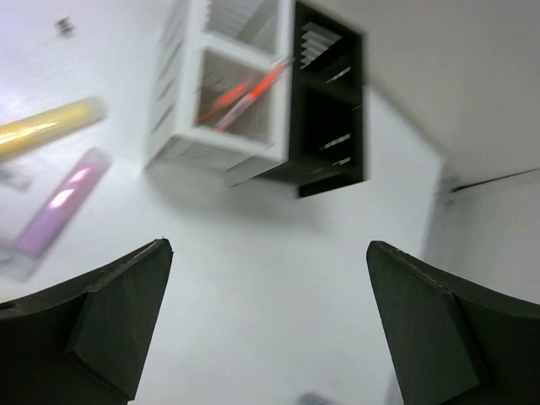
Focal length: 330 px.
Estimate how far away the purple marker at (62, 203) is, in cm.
31.5
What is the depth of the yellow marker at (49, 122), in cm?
31.7
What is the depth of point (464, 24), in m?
0.447
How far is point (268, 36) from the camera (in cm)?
35.0
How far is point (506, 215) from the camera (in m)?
0.619
